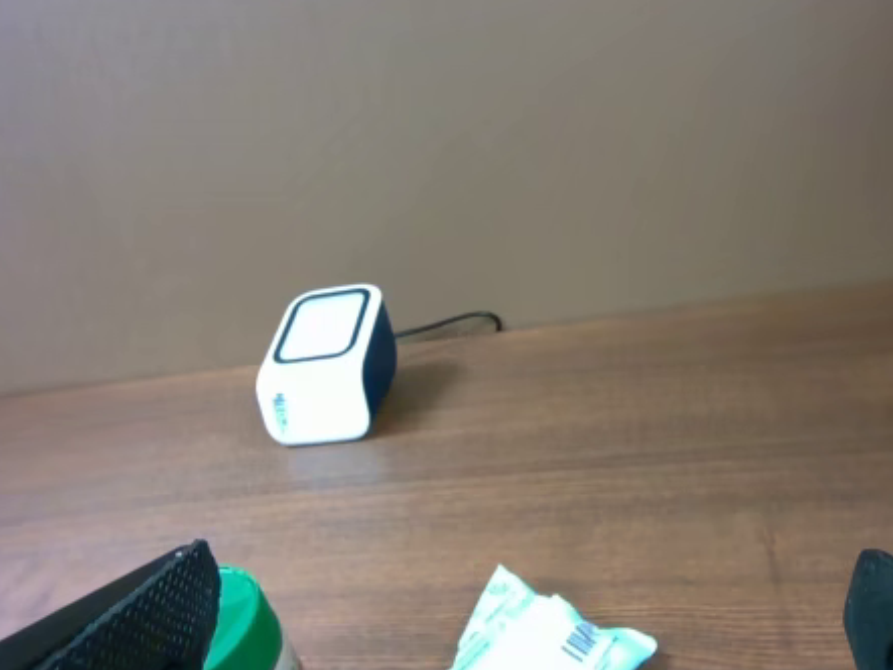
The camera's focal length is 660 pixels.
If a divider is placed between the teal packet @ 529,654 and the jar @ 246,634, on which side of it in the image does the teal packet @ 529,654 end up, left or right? Right.
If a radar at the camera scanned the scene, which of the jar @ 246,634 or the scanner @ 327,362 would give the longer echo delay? The scanner.
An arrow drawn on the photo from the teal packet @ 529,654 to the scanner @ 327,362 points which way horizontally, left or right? Left.
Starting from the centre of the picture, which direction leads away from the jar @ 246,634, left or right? Right.
